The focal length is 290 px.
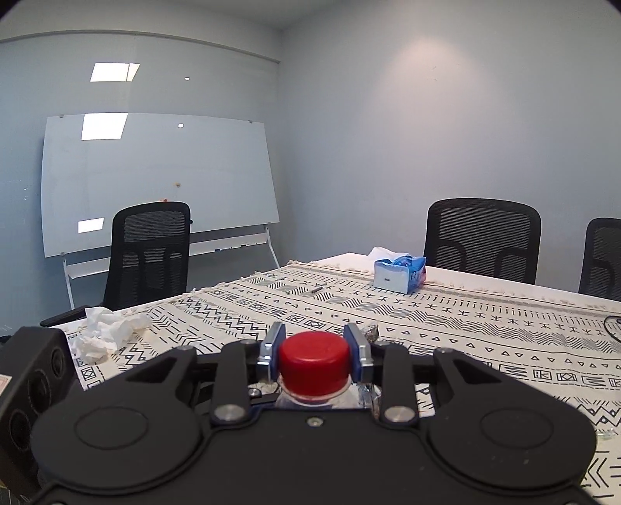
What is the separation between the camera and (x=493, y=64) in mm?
1233

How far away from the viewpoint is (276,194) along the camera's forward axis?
2.540 m

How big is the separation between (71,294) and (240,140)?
1.709 m

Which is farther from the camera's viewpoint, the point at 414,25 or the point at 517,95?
the point at 414,25

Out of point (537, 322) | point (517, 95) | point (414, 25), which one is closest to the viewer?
point (537, 322)

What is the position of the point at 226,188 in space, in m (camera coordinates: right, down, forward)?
(-0.668, -0.550, 2.090)

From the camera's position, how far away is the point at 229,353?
0.304ft

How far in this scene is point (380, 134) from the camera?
188.3cm

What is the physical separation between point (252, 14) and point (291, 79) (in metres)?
0.847

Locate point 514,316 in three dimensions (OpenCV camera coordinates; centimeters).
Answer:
(46.1, 12.6, 54.2)

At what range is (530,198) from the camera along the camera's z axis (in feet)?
4.204

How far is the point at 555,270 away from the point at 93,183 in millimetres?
2811

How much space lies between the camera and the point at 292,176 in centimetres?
247.5

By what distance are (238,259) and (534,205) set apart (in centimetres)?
210.5

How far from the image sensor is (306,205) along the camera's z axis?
2.411 meters

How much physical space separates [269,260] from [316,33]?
2161 mm

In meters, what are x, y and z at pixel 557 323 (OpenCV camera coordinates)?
(0.546, 0.140, 0.470)

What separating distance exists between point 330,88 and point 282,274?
1.884m

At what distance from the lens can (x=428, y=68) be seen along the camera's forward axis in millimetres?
1537

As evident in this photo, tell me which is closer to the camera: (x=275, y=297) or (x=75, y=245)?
(x=275, y=297)

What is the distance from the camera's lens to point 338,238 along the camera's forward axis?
2.247 meters

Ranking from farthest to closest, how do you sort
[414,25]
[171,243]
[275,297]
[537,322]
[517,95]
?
[414,25] > [517,95] > [171,243] > [275,297] > [537,322]

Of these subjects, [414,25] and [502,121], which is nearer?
[502,121]
